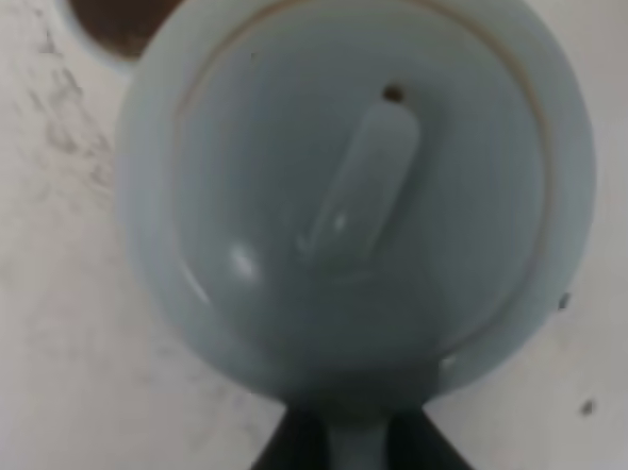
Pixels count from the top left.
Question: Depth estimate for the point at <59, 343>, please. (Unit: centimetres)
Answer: 25.3 centimetres.

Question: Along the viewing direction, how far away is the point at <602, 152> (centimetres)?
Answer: 37.6 centimetres.

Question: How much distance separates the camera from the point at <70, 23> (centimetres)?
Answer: 23.9 centimetres.

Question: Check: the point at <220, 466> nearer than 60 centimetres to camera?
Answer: Yes.

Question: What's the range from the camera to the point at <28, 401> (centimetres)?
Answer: 25.1 centimetres.

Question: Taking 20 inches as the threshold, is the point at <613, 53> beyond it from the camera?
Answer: No.

